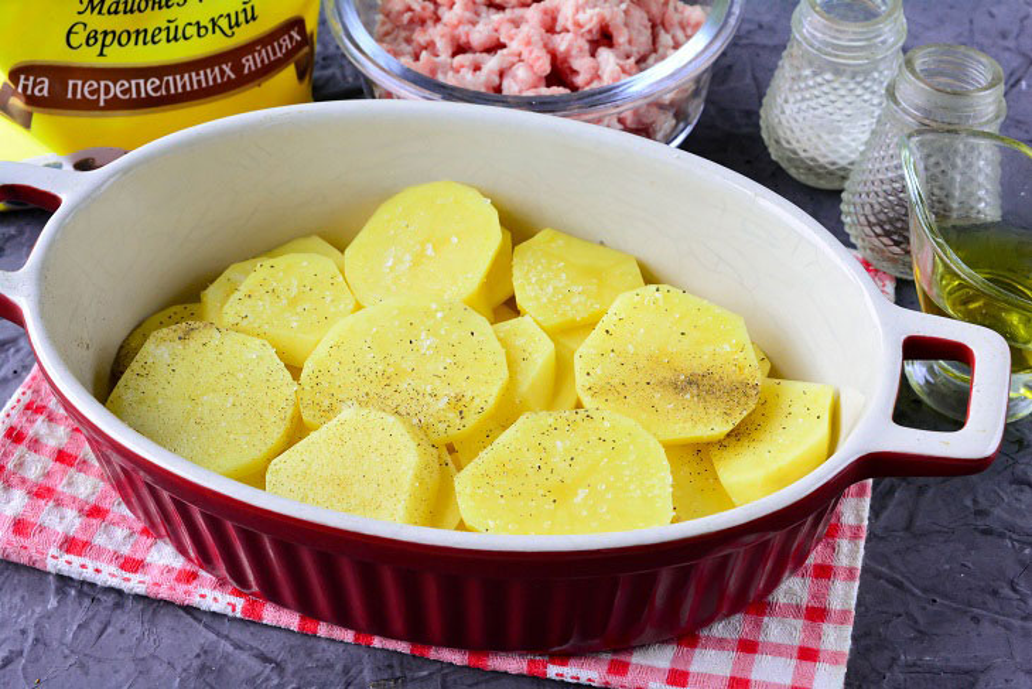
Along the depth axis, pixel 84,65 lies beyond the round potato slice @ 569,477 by 0.124 meters.
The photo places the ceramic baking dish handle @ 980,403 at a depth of 0.453 meters.
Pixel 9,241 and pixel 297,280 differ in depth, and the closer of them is pixel 297,280.
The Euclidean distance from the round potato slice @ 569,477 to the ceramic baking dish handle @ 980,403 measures 0.108 meters.
